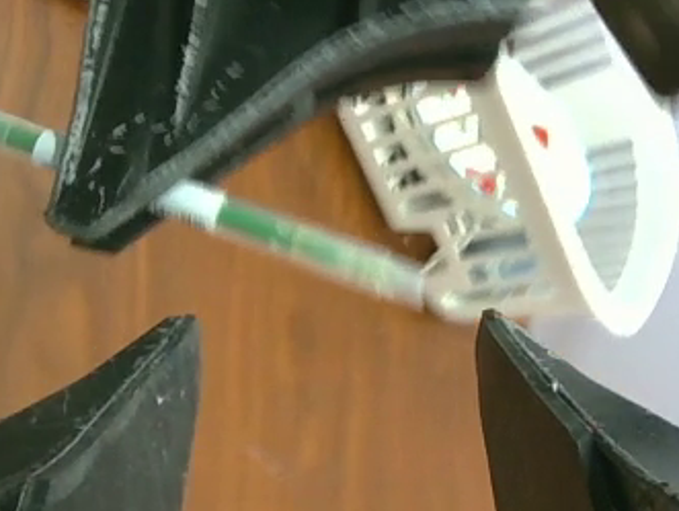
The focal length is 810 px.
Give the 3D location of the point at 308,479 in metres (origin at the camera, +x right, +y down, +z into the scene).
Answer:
(-0.021, 0.151, 0.550)

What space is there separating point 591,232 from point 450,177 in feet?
0.798

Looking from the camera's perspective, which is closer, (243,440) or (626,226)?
(243,440)

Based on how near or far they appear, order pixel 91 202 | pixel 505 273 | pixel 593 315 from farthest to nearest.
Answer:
pixel 505 273
pixel 593 315
pixel 91 202

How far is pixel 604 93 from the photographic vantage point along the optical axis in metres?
0.780

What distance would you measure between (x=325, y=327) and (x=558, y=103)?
37.2 centimetres

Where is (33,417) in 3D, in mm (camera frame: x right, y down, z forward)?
(-36, 19, 95)

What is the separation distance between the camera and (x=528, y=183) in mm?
537

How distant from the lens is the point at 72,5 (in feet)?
1.539

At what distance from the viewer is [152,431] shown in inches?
4.39

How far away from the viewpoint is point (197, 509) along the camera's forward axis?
0.478 meters

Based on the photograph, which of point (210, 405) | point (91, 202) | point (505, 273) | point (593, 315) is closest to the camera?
point (91, 202)

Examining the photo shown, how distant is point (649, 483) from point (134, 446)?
61 mm

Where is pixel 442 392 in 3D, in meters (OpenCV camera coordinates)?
(0.087, 0.116, 0.686)

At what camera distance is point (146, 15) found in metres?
0.189

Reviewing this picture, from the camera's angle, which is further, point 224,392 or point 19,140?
point 224,392

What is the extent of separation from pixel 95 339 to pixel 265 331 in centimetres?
13.0

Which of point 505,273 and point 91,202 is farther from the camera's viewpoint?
point 505,273

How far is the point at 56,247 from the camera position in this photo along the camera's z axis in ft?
1.430

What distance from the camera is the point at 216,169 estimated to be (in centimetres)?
19.9

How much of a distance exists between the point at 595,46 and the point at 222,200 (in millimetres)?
670

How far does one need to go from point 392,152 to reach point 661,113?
301 mm

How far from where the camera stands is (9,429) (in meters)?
0.092
